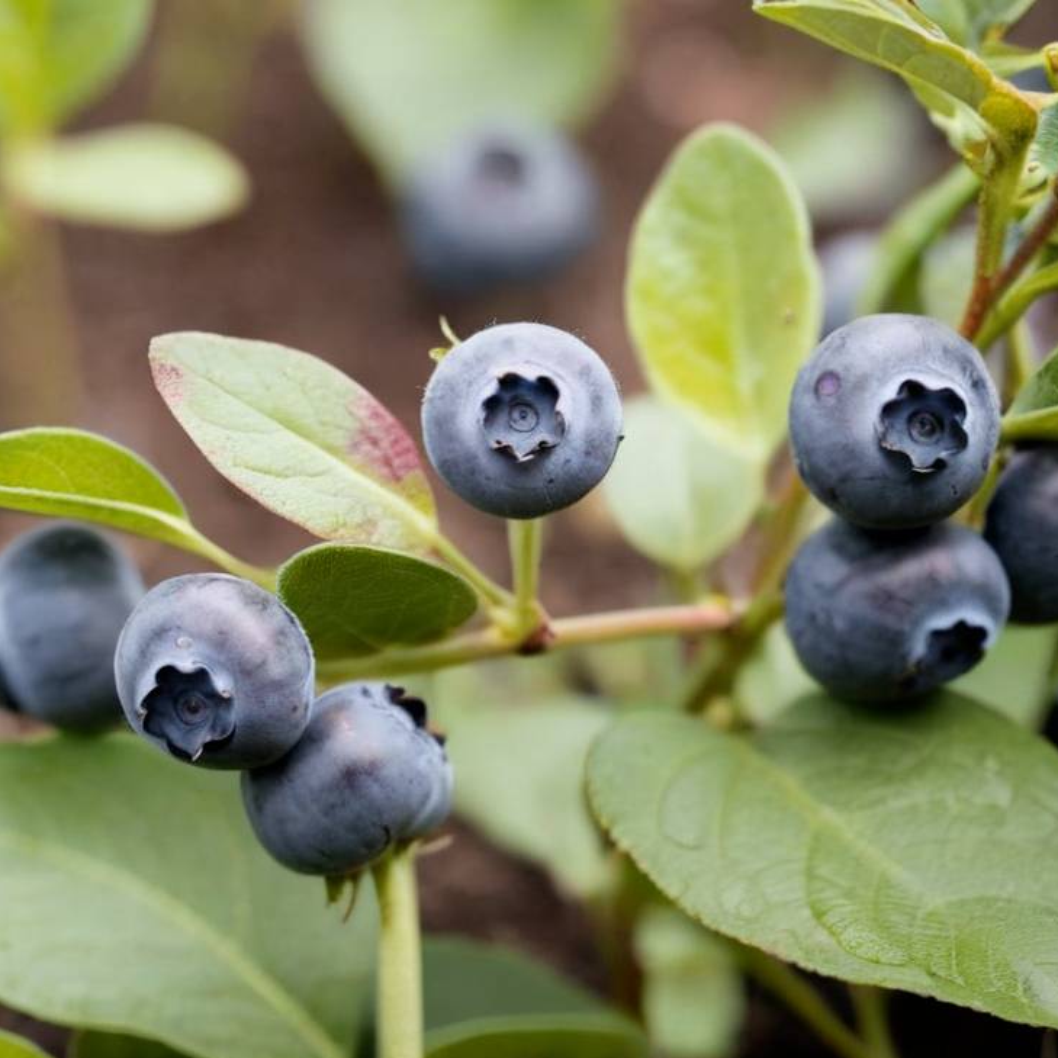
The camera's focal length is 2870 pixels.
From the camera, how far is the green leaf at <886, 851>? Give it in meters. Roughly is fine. 0.19 metres
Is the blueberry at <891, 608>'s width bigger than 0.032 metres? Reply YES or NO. NO
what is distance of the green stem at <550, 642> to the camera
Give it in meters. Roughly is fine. 0.19 metres
